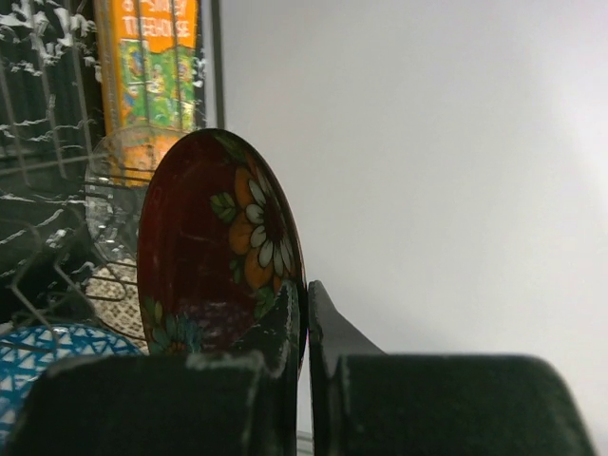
[INFO] lens-to-point x=187, y=170 distance: 19.6 cm
[INFO] lens-to-point x=294, y=149 distance: 54.5 cm
[INFO] lens-to-point x=459, y=162 distance: 50.2 cm
